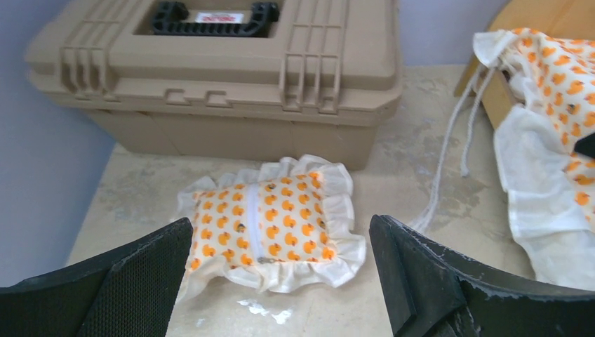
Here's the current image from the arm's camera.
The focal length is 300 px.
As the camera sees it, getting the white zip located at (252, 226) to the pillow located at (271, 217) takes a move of 24 mm to the right, 10 mm up and 1 mm forward.
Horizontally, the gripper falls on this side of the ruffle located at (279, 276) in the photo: right
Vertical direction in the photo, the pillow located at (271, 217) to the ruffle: down.
